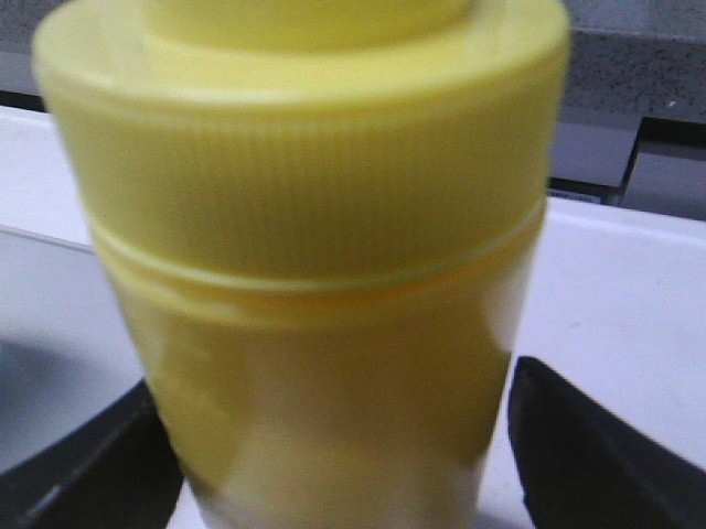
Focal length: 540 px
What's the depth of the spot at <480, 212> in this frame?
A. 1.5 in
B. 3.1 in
B
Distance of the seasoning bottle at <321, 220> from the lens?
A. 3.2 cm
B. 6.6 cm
B
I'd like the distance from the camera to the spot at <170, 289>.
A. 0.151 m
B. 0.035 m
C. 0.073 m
C
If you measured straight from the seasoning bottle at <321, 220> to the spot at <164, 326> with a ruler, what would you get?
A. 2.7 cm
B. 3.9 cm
A
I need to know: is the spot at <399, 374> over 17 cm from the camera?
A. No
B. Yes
A
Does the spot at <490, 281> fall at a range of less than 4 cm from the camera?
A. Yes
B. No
B
